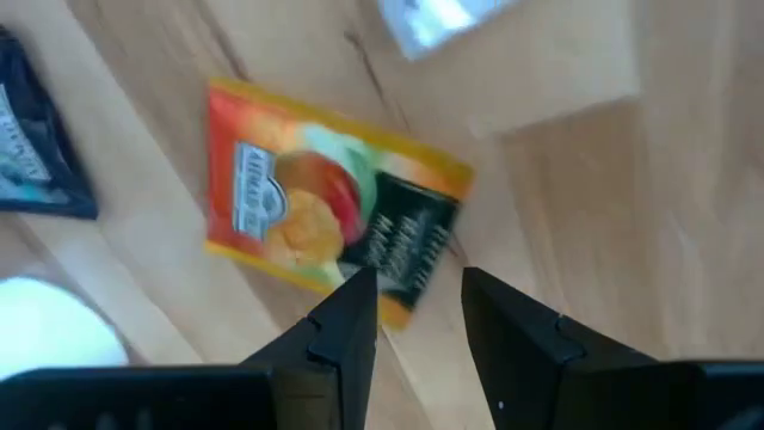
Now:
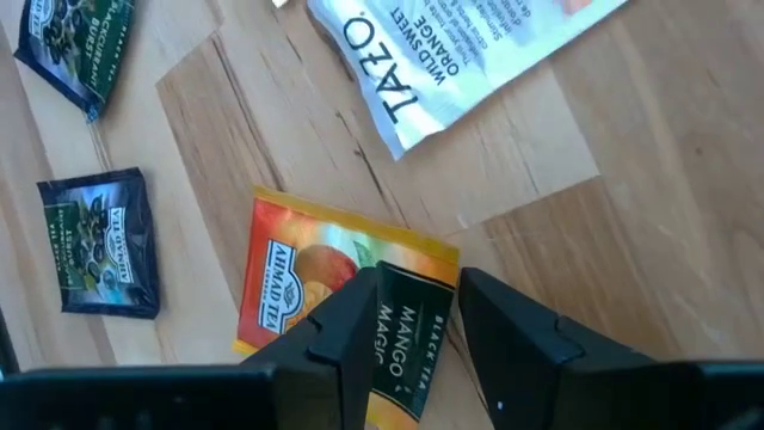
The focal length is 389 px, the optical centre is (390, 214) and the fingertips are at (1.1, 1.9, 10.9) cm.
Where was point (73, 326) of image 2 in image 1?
out of view
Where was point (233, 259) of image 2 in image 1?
[183, 153]
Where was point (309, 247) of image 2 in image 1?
[291, 153]
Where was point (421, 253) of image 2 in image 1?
[426, 165]
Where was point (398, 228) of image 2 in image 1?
[400, 137]
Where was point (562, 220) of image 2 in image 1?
[585, 138]
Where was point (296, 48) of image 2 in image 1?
out of view
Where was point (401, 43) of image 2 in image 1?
out of view
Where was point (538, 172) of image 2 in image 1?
[572, 83]
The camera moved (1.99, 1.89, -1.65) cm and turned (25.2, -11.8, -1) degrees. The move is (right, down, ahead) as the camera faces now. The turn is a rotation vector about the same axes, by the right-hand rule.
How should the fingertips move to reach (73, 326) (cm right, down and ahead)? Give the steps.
In image 1: out of view, so can't triangulate
Depth: about 17.8 cm
Right of the camera: about -14.7 cm
Down from the camera: about 5.2 cm
Offset = (right, down, depth) - fingertips = (-14.7, 5.2, 17.8) - (1.1, 1.9, 10.9) = (-15.8, 3.3, 6.9) cm
Between the fingers? no
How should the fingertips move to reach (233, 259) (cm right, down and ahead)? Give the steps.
In image 1: (183, 153)
Lens distortion: small
Without the rotation = (183, 153) rotated by (-25.2, 11.8, 1) degrees = (273, 323)
Shift in y = 323 - 259 = 64 px
Pixels from centre = 323 - 214 = 109 px
Depth = (focal length * move down - pixels from centre * move ahead) / shift = (389 * 1.89 - 109 * (-1.65)) / 64 = (735.21 - (-179.85)) / 64 = 915.06 / 64 = 14.3 cm
Right of the camera = (x - centre x) * depth / focal length = (233 - 390) * 14.3 / 389 = -5.8 cm
Down from the camera = (y - centre y) * depth / focal length = (259 - 214) * 14.3 / 389 = 1.7 cm
Offset = (right, down, depth) - fingertips = (-5.8, 1.7, 14.3) - (1.1, 1.9, 10.9) = (-6.9, -0.2, 3.4) cm
Between the fingers? no
